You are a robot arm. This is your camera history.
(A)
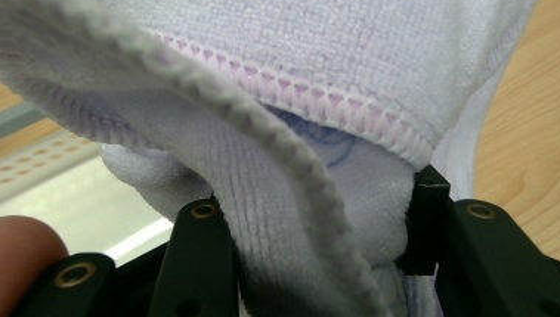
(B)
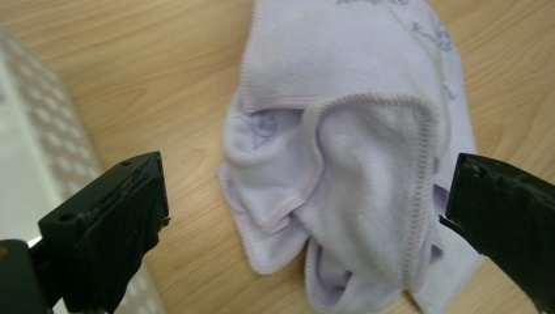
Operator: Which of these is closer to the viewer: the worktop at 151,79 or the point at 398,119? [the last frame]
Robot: The point at 398,119.
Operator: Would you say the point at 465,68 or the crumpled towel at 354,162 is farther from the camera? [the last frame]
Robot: The point at 465,68.
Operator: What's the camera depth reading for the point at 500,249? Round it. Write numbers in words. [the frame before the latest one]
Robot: Six centimetres.
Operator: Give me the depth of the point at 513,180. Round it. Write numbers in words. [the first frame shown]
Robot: Twenty-seven centimetres.
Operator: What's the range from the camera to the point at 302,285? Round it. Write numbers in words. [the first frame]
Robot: Seven centimetres.
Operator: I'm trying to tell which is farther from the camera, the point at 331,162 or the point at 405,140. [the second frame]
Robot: The point at 331,162.
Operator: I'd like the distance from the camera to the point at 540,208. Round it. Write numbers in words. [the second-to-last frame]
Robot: Twenty-seven centimetres.
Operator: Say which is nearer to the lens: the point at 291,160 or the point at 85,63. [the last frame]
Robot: The point at 291,160.
